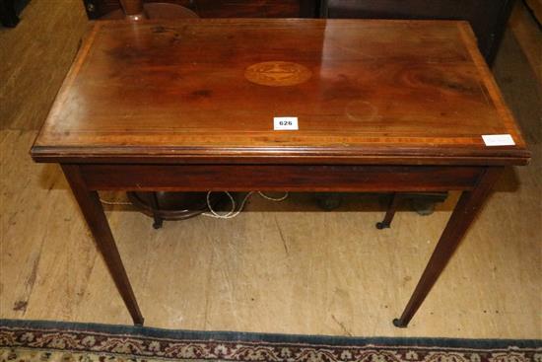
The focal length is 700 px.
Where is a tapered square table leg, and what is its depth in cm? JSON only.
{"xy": [450, 240], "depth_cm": 151.4}
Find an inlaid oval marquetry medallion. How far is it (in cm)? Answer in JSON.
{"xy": [277, 73], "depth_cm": 149.3}
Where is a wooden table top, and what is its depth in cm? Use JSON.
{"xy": [272, 82], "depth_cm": 147.1}
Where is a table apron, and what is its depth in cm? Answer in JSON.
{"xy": [282, 179], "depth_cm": 138.6}
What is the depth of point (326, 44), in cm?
157.5
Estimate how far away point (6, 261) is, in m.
1.970
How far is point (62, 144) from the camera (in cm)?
132.5
